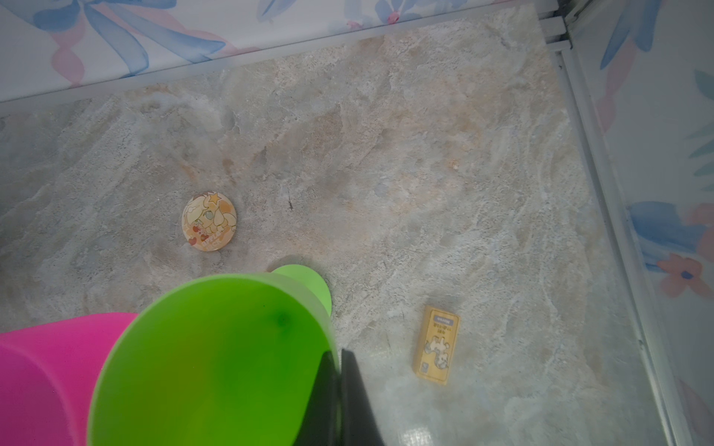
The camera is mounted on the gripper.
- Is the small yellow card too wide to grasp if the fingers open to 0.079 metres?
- nope
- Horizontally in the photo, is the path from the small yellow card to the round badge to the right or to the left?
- left
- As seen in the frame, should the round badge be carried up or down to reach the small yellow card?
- down
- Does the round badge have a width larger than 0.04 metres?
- yep
